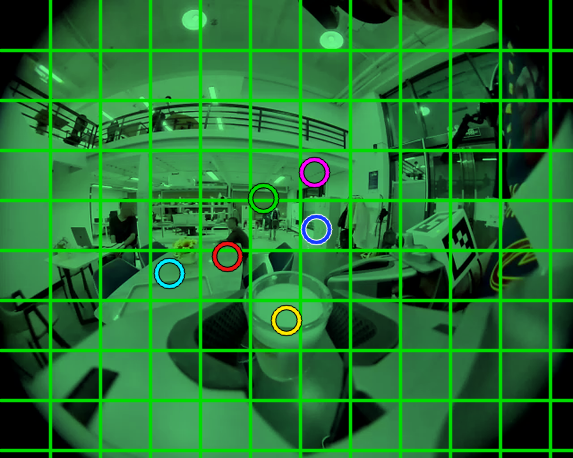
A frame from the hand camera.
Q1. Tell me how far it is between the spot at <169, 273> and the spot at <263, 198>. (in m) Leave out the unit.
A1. 5.64

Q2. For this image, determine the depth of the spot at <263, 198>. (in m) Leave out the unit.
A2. 6.02

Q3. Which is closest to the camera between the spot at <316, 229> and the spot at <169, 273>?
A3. spot at <169, 273>

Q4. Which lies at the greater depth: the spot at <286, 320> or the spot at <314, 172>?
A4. spot at <314, 172>

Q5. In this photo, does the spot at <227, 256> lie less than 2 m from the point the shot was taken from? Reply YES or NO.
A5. YES

